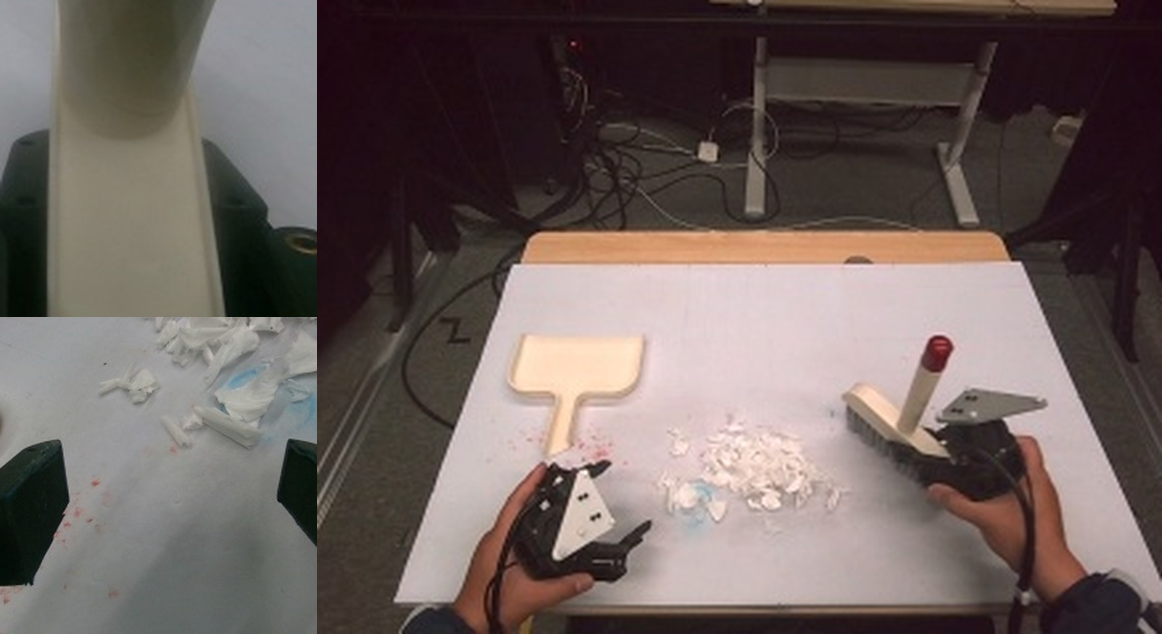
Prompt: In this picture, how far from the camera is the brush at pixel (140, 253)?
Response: 3.0in

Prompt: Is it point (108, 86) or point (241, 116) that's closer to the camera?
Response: point (108, 86)

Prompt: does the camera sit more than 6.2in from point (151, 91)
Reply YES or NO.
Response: NO

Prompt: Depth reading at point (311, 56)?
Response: 8.6in

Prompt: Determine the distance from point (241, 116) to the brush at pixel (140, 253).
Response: 5.1in

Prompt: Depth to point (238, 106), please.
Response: 7.8in

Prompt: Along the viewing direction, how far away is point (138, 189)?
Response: 3.3in

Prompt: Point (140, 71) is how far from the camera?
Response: 3.2in

